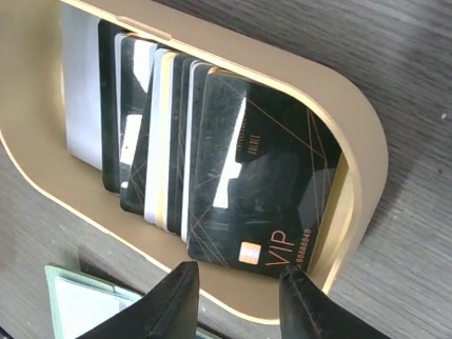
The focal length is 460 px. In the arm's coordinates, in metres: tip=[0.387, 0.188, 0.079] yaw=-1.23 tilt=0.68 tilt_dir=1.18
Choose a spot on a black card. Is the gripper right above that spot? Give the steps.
Black card: pixel (268, 158)
Going straight down, the gripper lands at: (295, 221)
Error right in the image: about -0.010 m
Error up in the image: about 0.026 m
Image right, in the arm's axes = (cos(yaw), sin(yaw)) = (cos(-1.23), sin(-1.23)) = (0.334, -0.942)
Image up, in the arm's axes = (-sin(yaw), cos(yaw)) = (0.942, 0.334)
Move = error right * image right + error up * image up = -0.010 * (0.334, -0.942) + 0.026 * (0.942, 0.334) = (0.021, 0.018) m
Goal = tip + move = (0.387, 0.188) + (0.021, 0.018) = (0.408, 0.206) m
Distance to move = sqrt(0.021^2 + 0.018^2) = 0.028 m
Lined up (within 0.02 m)? 0.028 >= 0.02, so no
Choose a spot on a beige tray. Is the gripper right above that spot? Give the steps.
Beige tray: pixel (22, 16)
Going straight down, the gripper lands at: (295, 221)
Error right in the image: about -0.136 m
Error up in the image: about 0.075 m
Image right, in the arm's axes = (cos(yaw), sin(yaw)) = (cos(-1.23), sin(-1.23)) = (0.334, -0.942)
Image up, in the arm's axes = (-sin(yaw), cos(yaw)) = (0.942, 0.334)
Move = error right * image right + error up * image up = -0.136 * (0.334, -0.942) + 0.075 * (0.942, 0.334) = (0.025, 0.153) m
Goal = tip + move = (0.387, 0.188) + (0.025, 0.153) = (0.412, 0.341) m
Distance to move = sqrt(0.025^2 + 0.153^2) = 0.155 m
Lined up (within 0.02 m)? 0.155 >= 0.02, so no
